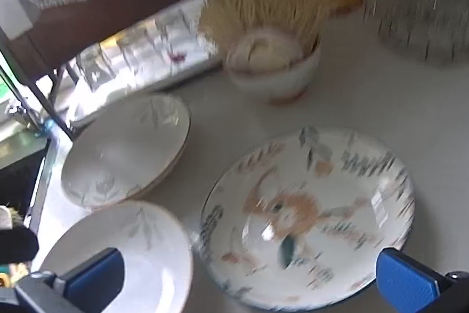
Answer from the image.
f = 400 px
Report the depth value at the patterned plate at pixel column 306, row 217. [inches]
13.7

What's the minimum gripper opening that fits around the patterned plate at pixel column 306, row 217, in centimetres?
18.8

